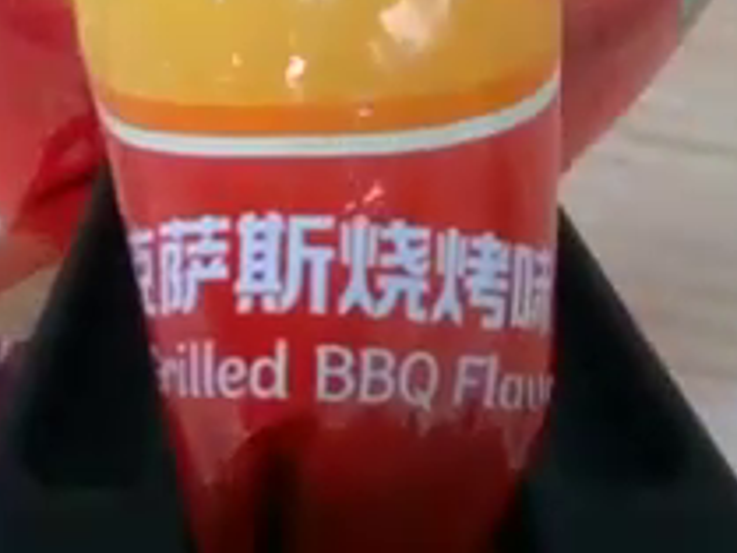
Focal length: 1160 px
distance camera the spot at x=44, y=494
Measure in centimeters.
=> Approximately 7.3 cm.
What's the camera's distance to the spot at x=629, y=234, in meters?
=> The depth is 0.264 m.
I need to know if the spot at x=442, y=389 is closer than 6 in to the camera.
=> Yes
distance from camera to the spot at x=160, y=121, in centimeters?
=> Approximately 6.8 cm.
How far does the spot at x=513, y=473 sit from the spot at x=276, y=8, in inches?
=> Around 1.3 in.
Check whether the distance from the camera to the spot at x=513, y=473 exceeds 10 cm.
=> No
